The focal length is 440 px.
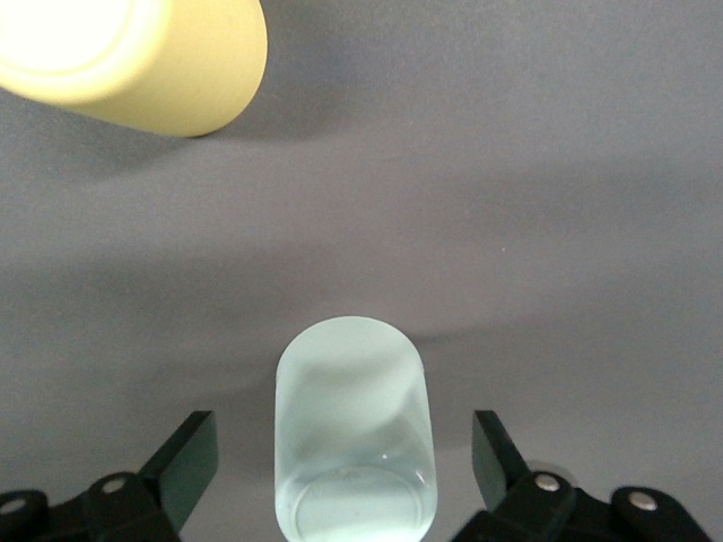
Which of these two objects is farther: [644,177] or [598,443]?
[598,443]

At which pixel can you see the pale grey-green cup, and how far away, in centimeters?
(351, 436), 14.5 centimeters

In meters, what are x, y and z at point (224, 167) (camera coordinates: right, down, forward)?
(-0.061, -0.045, 0.188)

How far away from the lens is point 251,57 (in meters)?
0.157

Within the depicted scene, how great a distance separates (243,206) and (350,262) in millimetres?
55

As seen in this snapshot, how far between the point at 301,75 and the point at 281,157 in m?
0.034

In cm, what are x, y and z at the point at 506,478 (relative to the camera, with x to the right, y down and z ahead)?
(3.7, 5.4, 11.3)

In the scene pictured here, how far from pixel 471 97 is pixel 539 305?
108 mm

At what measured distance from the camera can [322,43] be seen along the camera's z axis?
17.6 cm

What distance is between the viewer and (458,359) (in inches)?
9.01

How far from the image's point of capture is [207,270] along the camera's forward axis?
0.202 m

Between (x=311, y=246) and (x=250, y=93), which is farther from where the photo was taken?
(x=311, y=246)

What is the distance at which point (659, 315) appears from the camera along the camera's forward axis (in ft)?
0.756

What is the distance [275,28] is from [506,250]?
5.55 inches

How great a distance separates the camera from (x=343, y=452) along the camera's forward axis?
0.141 meters

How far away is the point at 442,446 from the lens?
24.6 cm

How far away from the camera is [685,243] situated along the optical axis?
21.8cm

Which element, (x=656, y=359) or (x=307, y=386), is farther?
(x=656, y=359)
